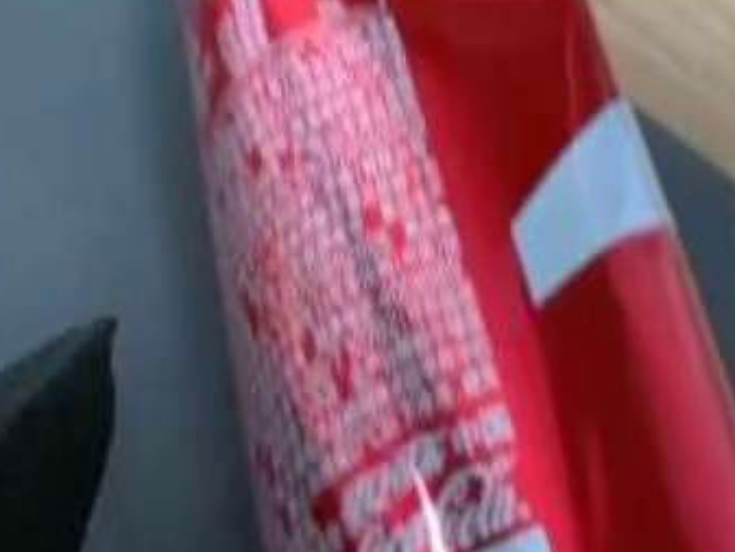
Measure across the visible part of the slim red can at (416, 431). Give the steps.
Actual size ~ 5.2 cm
Endpoints: (254, 490), (709, 326)
Size in the image = sqrt((709 - 254)**2 + (490 - 326)**2) = 484 px
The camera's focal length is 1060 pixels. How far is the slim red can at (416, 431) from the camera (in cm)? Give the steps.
Distance from the camera = focal length * actual size / size in the image = 1060 * 5.2 / 484 = 11.4 cm
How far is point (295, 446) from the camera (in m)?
0.111
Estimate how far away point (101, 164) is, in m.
0.169
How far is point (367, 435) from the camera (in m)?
0.106
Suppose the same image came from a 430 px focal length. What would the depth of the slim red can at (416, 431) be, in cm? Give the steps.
Distance from the camera = focal length * actual size / size in the image = 430 * 5.2 / 484 = 4.6 cm
